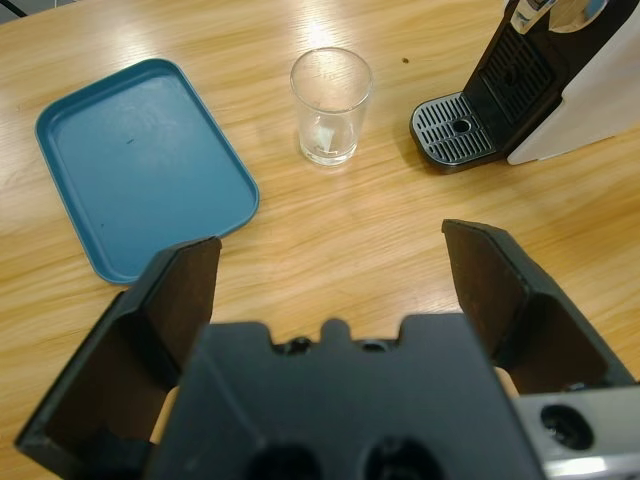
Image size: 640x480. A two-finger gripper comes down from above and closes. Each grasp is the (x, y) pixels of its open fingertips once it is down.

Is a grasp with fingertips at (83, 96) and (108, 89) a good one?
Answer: No

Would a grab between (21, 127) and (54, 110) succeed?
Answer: No

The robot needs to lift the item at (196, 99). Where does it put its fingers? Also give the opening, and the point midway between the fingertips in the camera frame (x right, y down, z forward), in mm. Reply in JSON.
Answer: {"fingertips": [[189, 114], [216, 104]], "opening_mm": 32, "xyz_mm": [-140, -170, 336]}

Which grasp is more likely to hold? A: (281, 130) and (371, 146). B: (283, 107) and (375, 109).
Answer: B

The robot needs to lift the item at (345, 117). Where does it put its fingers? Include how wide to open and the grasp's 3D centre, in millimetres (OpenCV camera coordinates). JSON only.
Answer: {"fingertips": [[282, 98], [376, 107]], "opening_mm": 90, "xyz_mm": [3, -150, 285]}

